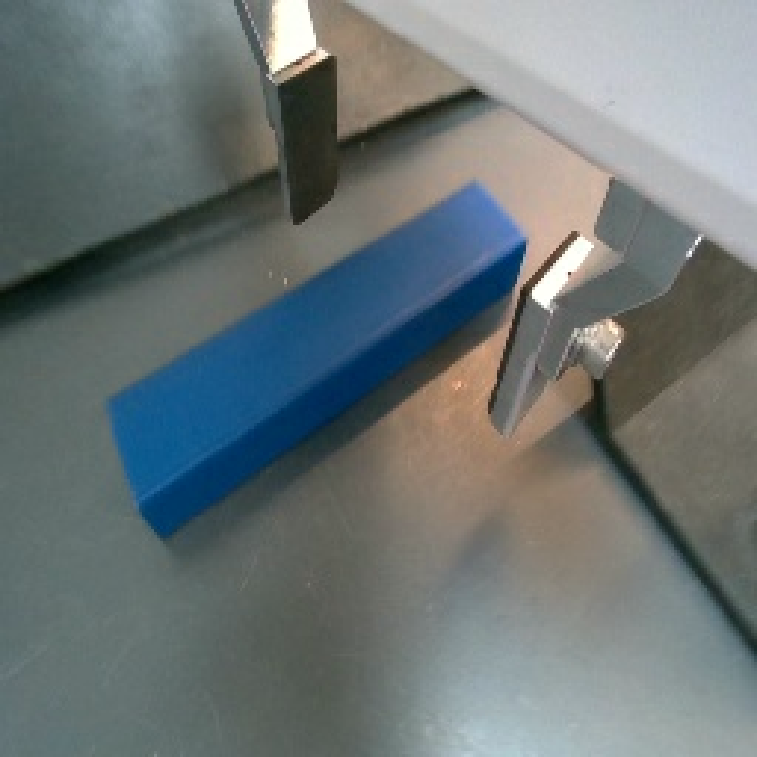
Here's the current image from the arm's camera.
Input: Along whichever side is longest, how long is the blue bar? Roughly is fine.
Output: 15 cm
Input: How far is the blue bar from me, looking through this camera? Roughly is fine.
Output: 14 cm
